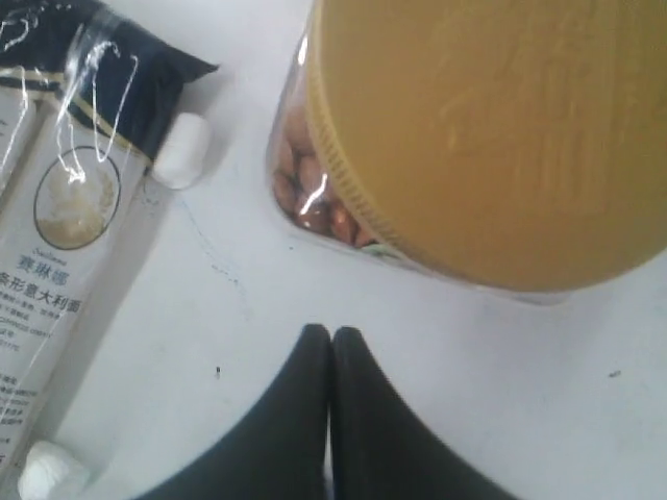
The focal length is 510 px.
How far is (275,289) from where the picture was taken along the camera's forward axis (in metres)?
0.246

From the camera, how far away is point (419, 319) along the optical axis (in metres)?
0.256

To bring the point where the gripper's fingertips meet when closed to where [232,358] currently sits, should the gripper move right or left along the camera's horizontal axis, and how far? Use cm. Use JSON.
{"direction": "left", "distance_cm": 4.6}

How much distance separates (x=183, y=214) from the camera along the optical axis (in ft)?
0.792

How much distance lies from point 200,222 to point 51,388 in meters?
0.097

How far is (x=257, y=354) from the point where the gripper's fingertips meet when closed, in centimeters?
13.2

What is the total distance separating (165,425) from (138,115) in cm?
14.0

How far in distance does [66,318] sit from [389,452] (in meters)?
0.187

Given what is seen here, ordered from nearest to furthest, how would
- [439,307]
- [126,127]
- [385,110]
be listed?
1. [385,110]
2. [126,127]
3. [439,307]

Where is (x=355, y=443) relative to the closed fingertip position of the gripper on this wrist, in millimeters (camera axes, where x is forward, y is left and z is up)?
(-47, -4, 2)

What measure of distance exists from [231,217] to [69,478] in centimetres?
13.0

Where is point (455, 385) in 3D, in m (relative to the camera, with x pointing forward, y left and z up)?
(0.258, -0.062, -0.078)

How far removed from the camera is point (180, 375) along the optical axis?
0.786 feet

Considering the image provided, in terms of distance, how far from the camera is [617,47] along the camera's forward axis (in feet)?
0.336

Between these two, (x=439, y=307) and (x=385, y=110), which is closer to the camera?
(x=385, y=110)

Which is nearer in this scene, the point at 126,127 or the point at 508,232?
the point at 508,232

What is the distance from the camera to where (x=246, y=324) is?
0.244 m

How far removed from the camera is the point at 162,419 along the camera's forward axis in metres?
0.238

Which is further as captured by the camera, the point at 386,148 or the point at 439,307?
the point at 439,307

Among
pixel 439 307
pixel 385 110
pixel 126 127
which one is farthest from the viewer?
pixel 439 307

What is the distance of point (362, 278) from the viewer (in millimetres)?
252

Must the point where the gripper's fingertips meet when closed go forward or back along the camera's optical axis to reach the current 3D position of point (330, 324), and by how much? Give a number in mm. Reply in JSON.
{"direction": "forward", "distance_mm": 130}

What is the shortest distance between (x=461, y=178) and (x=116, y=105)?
0.536 feet

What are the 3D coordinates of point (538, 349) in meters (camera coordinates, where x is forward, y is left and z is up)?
(0.264, -0.105, -0.061)

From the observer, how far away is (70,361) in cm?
23.3

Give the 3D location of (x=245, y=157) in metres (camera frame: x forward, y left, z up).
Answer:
(0.245, 0.042, 0.034)
